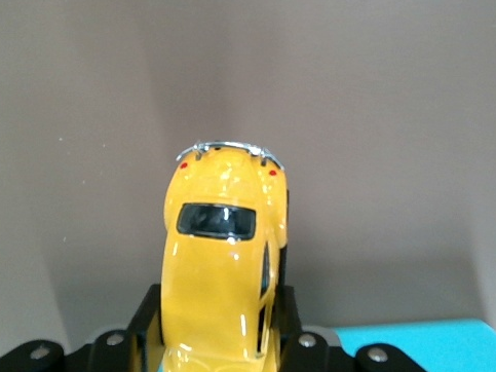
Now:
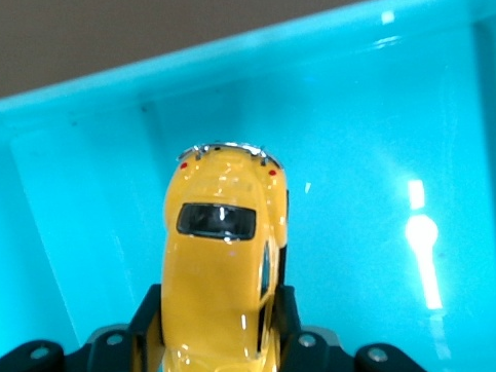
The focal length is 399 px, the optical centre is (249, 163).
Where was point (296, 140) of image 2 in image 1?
out of view
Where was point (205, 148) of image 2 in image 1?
moved
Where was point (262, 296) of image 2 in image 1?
moved
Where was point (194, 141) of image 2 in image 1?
hidden
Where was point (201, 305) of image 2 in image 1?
moved
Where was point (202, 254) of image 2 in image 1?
moved
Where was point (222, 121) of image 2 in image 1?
hidden
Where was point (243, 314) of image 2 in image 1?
moved
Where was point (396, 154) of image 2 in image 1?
out of view
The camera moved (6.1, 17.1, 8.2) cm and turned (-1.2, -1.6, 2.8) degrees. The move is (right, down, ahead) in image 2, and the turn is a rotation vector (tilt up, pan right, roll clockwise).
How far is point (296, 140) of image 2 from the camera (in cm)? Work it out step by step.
Same point in image 1: out of view, so can't triangulate
Estimated depth ≈ 23.0 cm
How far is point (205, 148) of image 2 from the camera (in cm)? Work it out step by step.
Same point in image 1: it moved, so can't triangulate
Estimated depth ≈ 14.8 cm
